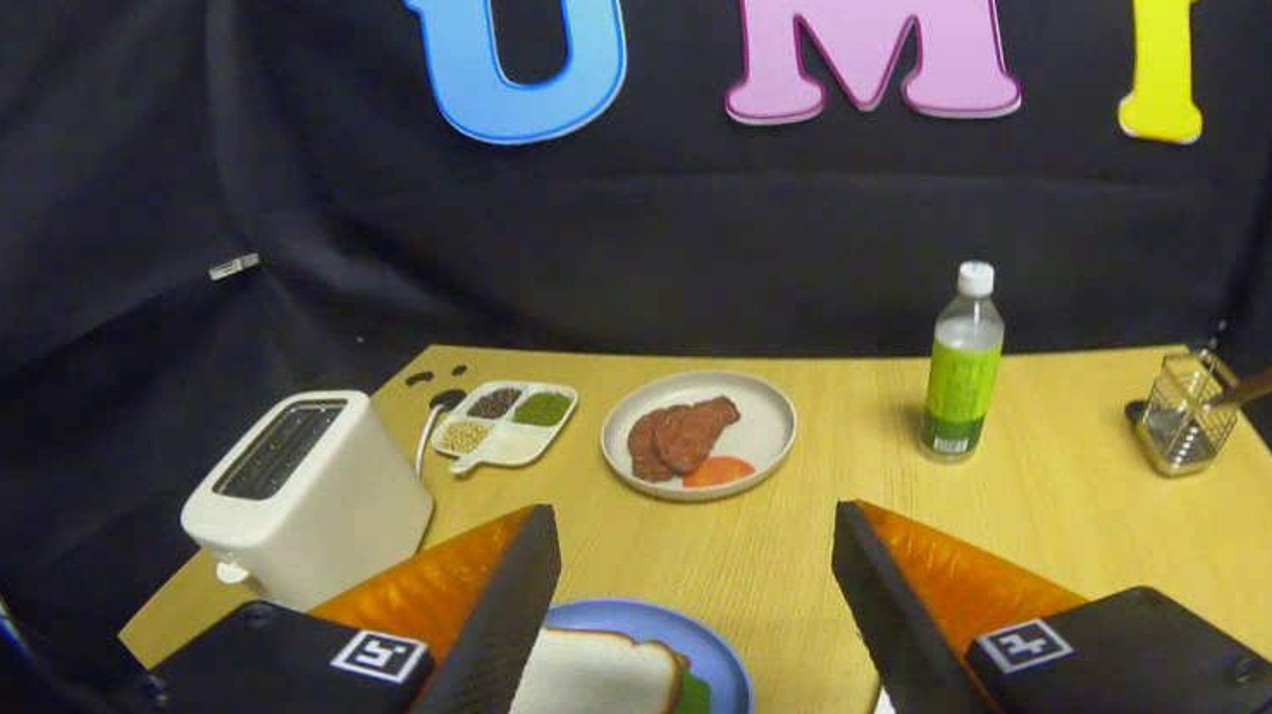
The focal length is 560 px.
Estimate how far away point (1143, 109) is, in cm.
52.4
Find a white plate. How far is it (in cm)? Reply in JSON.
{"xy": [758, 436], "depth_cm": 56.0}
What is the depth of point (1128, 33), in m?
0.49
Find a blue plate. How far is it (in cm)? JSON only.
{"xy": [642, 621], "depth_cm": 34.3}
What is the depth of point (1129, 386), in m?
0.52
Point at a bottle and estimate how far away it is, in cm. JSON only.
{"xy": [971, 329], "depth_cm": 43.4}
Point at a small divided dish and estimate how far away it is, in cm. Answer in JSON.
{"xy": [505, 424], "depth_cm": 62.4}
